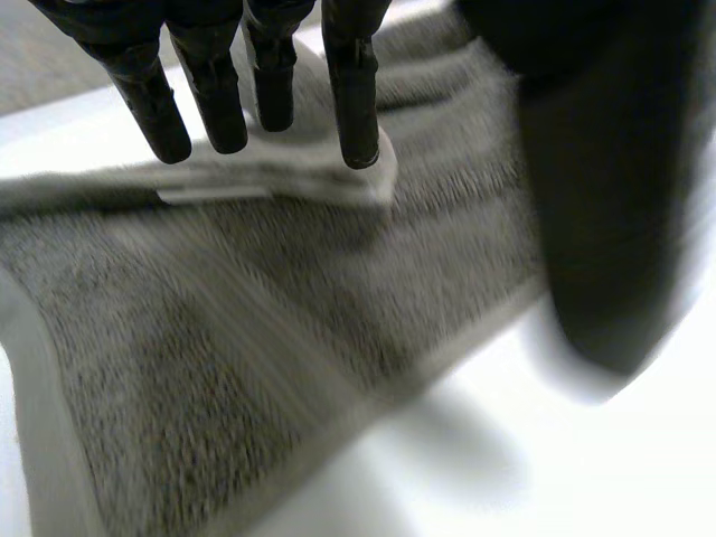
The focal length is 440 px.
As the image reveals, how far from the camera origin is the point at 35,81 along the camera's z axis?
22.31 inches

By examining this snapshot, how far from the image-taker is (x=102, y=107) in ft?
1.712

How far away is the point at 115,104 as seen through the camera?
52.1 centimetres

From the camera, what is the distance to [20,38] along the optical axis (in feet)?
1.772
